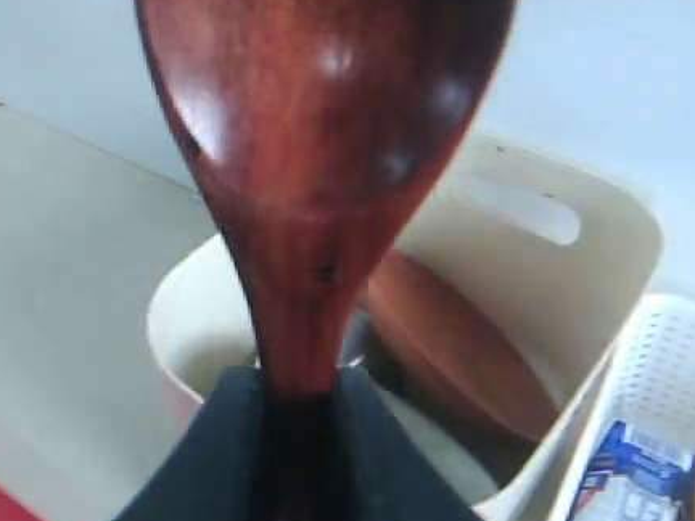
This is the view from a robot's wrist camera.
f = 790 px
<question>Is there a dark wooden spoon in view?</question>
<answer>yes</answer>
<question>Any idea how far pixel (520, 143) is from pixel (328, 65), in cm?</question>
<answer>38.3 cm</answer>
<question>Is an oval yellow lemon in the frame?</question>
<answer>no</answer>
